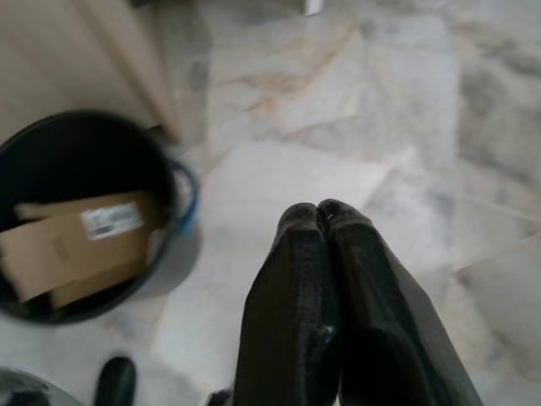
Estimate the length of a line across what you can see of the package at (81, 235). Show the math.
Real span ≈ 15.4 cm
Endpoints: (78, 200), (88, 294)
Span in the image = sqrt((88 - 78)^2 + (294 - 200)^2) = 95 px
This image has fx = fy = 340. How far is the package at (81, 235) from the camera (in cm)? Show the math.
Distance = focal length * real span / span in the image = 340 * 15.4 / 95 = 55.1 cm
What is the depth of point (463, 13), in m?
0.848
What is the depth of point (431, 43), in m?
0.836
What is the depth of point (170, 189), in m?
0.491
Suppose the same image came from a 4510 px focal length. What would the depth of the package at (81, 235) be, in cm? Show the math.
Distance = focal length * real span / span in the image = 4510 * 15.4 / 95 = 731.1 cm
